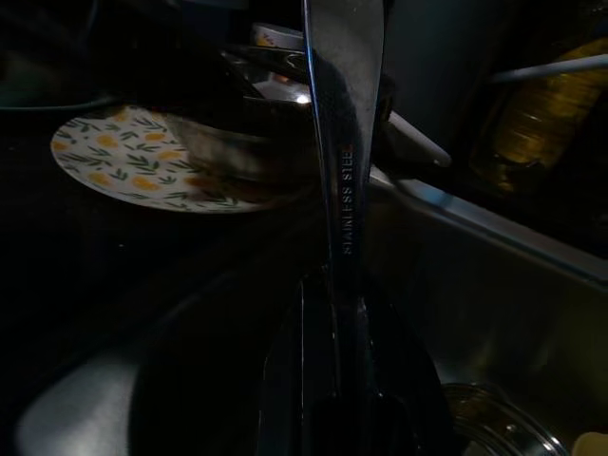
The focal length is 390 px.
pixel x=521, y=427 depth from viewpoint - 37.2 cm
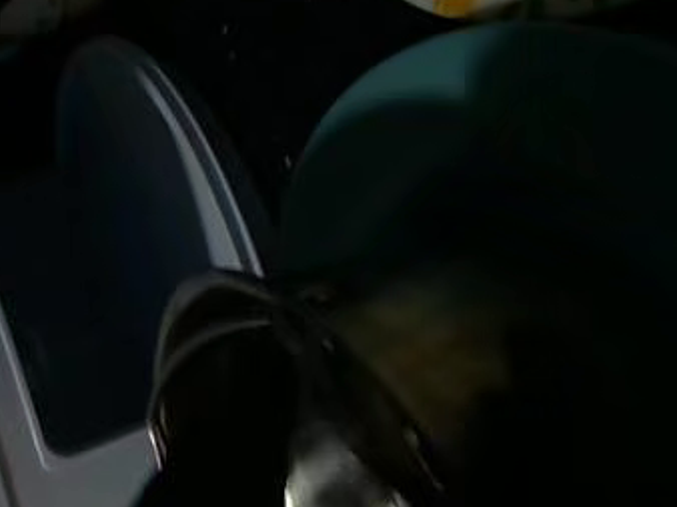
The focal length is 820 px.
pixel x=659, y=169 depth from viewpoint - 11.7 cm
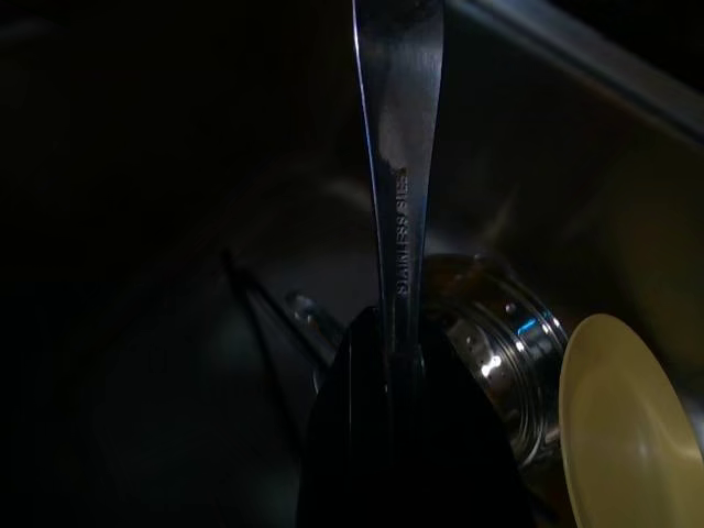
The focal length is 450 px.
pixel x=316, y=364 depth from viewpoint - 31.8 cm
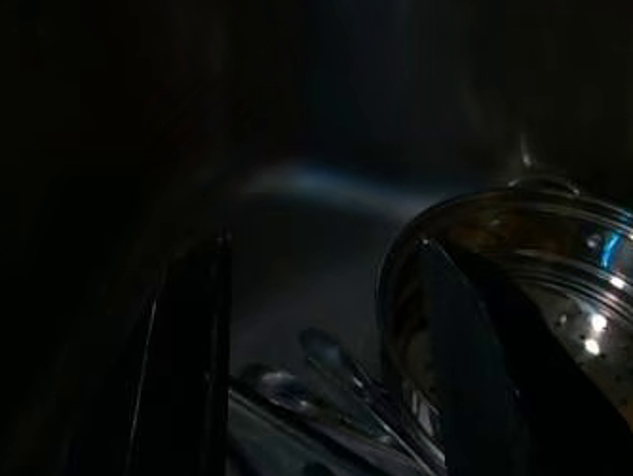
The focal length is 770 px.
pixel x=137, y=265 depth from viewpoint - 40.0 cm
